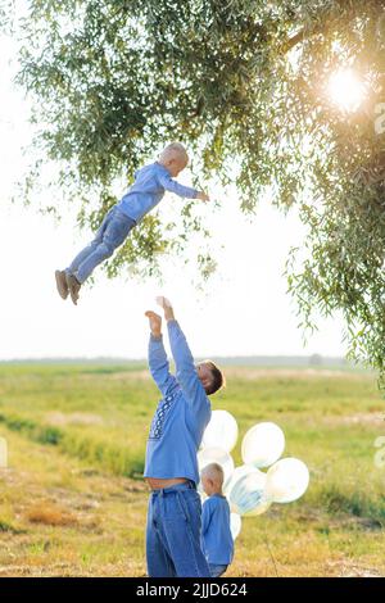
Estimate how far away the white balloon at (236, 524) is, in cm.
803.1
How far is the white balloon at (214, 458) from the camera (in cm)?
799.6
